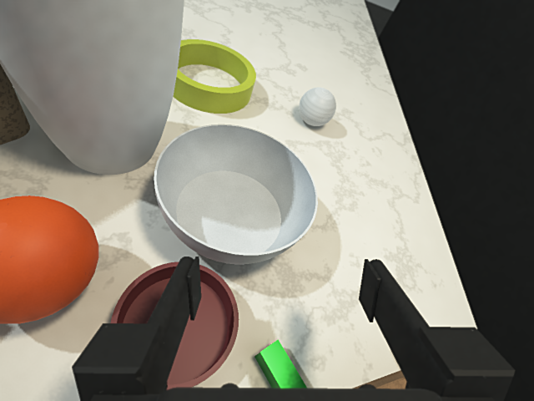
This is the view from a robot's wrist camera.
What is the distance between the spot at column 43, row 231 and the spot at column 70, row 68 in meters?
0.075

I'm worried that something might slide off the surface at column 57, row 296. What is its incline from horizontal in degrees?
78

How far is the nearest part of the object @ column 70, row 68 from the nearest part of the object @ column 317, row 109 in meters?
0.141

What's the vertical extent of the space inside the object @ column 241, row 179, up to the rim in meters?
0.037

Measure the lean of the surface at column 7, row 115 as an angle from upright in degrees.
0

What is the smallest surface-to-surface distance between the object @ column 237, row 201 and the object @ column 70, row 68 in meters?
0.014

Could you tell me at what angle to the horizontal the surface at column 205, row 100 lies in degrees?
90

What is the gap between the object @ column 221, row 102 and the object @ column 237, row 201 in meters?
0.067

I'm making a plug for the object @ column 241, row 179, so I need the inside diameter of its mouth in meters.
0.106

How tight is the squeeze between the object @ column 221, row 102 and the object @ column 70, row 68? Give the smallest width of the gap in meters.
0.043

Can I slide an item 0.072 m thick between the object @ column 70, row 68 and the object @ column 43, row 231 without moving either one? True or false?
False.

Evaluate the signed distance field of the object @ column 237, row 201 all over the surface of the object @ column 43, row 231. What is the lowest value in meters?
0.035

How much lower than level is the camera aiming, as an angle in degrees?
50

